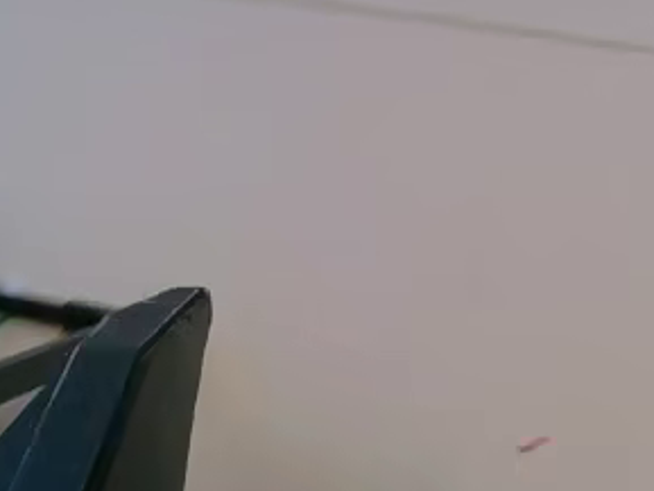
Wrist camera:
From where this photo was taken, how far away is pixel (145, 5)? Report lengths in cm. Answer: 40.2 cm
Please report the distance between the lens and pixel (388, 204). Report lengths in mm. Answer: 305 mm
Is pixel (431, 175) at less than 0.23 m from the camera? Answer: no
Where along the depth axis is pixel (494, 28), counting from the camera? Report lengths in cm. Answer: 37.3 cm
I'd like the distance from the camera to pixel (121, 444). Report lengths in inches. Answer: 3.4 in
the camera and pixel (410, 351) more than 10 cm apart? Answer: yes
